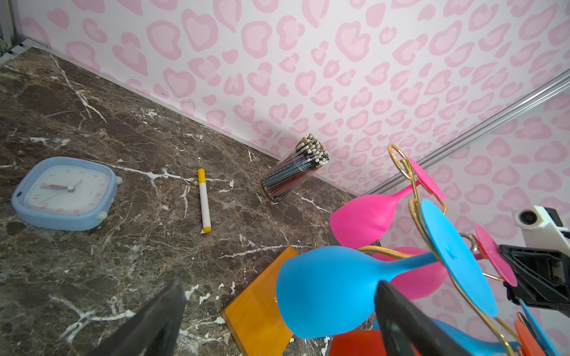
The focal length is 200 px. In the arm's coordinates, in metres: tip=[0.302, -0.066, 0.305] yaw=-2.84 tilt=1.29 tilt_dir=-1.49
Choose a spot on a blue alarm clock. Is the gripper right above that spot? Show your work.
Blue alarm clock: pixel (64, 194)
Spot straight below the gripper: (141, 349)
Gap right in the image ≈ -0.163 m
Gap up in the image ≈ 0.144 m
Image right, in the arm's axes = (cos(yaw), sin(yaw)) = (cos(-2.84), sin(-2.84)) = (-0.955, -0.297)
Image up, in the arm's axes = (-sin(yaw), cos(yaw)) = (0.297, -0.955)
Move = gap right * image right + gap up * image up = -0.163 * (-0.955, -0.297) + 0.144 * (0.297, -0.955) = (0.198, -0.089) m
Target = tip + move = (0.302, -0.066) + (0.198, -0.089) = (0.500, -0.155) m
Distance to move = sqrt(0.198^2 + (-0.089)^2) = 0.217 m
Lined up (within 0.02 m)? 0.217 >= 0.02, so no
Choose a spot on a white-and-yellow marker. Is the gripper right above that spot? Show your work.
White-and-yellow marker: pixel (206, 225)
Spot straight below the gripper: (141, 349)
Gap right in the image ≈ 0.039 m
Gap up in the image ≈ 0.180 m
Image right, in the arm's axes = (cos(yaw), sin(yaw)) = (cos(-2.84), sin(-2.84)) = (-0.955, -0.297)
Image up, in the arm's axes = (-sin(yaw), cos(yaw)) = (0.297, -0.955)
Move = gap right * image right + gap up * image up = 0.039 * (-0.955, -0.297) + 0.180 * (0.297, -0.955) = (0.016, -0.183) m
Target = tip + move = (0.302, -0.066) + (0.016, -0.183) = (0.318, -0.249) m
Distance to move = sqrt(0.016^2 + (-0.183)^2) = 0.184 m
Lined up (within 0.02 m)? 0.184 >= 0.02, so no
